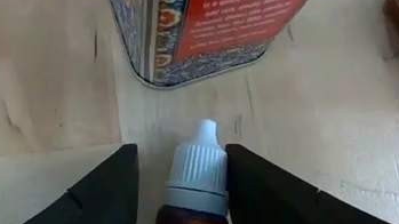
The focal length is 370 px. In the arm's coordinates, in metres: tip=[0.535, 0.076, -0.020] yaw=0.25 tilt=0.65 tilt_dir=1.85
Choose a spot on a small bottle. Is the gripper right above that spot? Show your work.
Small bottle: pixel (185, 218)
Spot straight below the gripper: (189, 165)
Gap right in the image ≈ -0.003 m
Gap up in the image ≈ -0.015 m
Image right, in the arm's axes = (cos(yaw), sin(yaw)) = (cos(0.25), sin(0.25)) = (0.969, 0.247)
Image up, in the arm's axes = (-sin(yaw), cos(yaw)) = (-0.247, 0.969)
Move = gap right * image right + gap up * image up = -0.003 * (0.969, 0.247) + (-0.015) * (-0.247, 0.969) = (0.001, -0.015) m
Target = tip + move = (0.535, 0.076) + (0.001, -0.015) = (0.536, 0.061) m
Distance to move = sqrt(0.001^2 + (-0.015)^2) = 0.015 m
Lined up (within 0.02 m)? 0.015 < 0.02, so yes
